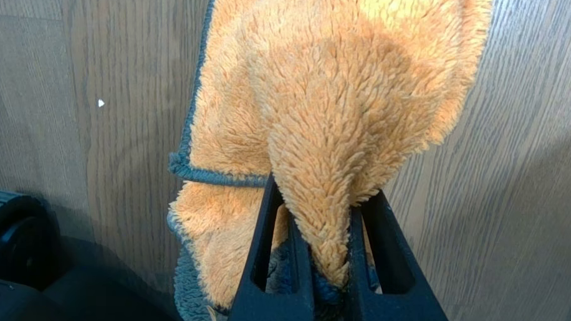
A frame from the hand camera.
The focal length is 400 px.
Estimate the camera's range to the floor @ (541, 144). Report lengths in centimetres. About 41.6 cm
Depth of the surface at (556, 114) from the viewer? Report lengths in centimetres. About 40.5 cm
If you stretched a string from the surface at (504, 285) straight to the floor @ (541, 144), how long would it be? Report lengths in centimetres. About 18.0 cm
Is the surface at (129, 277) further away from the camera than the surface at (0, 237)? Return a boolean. True
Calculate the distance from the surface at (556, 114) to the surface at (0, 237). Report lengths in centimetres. About 59.8 cm
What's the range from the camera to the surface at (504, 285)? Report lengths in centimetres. About 48.0 cm
